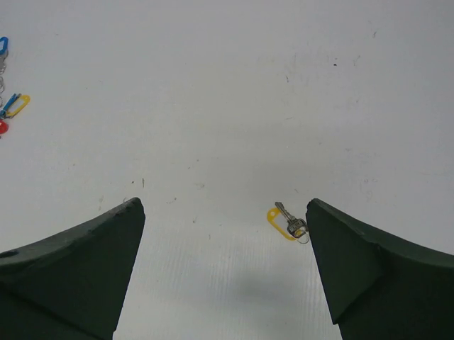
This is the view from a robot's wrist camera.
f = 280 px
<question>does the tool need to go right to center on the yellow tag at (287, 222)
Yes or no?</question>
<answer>yes</answer>
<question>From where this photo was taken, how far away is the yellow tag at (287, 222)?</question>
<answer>The distance from the camera to the yellow tag at (287, 222) is 346 millimetres.</answer>
